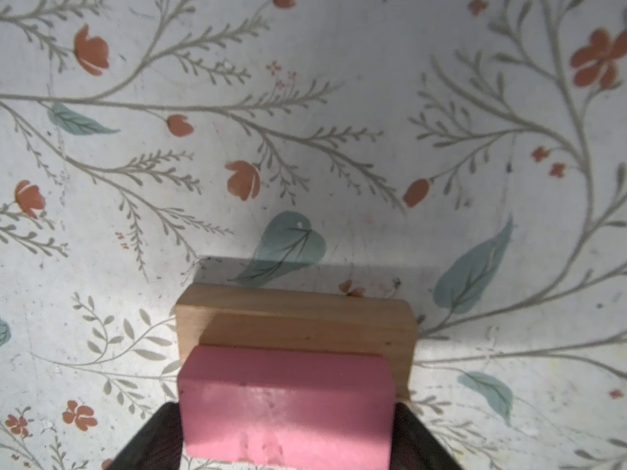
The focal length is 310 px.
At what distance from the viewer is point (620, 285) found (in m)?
0.103

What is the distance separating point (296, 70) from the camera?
8.8 centimetres

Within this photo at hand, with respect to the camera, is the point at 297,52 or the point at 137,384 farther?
the point at 137,384

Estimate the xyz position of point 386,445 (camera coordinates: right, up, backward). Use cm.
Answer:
(2.0, -5.5, -8.8)

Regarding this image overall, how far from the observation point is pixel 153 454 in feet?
0.225

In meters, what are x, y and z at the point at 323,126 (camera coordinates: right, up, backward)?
(0.002, 0.029, -0.092)

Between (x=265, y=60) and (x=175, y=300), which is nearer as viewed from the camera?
(x=265, y=60)

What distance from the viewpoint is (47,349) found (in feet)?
0.398

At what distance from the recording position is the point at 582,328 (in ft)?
0.355

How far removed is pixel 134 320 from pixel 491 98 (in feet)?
0.445

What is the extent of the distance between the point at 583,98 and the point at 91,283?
16.2 cm

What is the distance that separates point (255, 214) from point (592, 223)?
0.324 feet

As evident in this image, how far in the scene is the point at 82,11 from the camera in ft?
0.277

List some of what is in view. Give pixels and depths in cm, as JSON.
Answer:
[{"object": "pink bar", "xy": [285, 404], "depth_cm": 8.6}]

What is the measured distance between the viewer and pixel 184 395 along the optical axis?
0.284 ft

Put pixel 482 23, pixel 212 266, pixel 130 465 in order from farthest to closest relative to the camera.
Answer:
pixel 212 266, pixel 482 23, pixel 130 465

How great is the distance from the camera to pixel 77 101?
0.092 metres

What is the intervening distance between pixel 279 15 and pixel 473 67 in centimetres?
5.2
